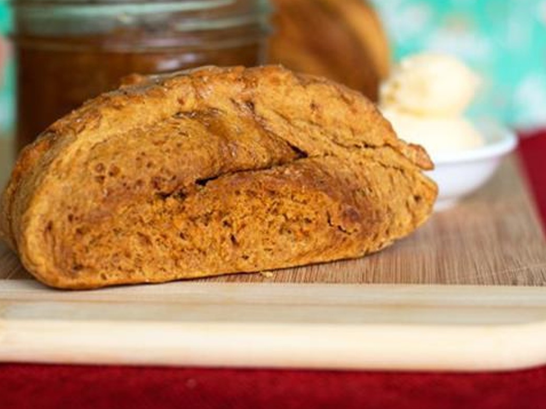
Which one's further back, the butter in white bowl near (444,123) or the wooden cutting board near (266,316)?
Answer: The butter in white bowl
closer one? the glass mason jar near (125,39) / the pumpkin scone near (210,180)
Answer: The pumpkin scone
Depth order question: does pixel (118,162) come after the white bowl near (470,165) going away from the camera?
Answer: No
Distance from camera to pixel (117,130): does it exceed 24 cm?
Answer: Yes
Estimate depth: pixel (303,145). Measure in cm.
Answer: ~53.1 cm
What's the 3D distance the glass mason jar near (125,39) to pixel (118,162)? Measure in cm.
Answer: ~11.3 cm
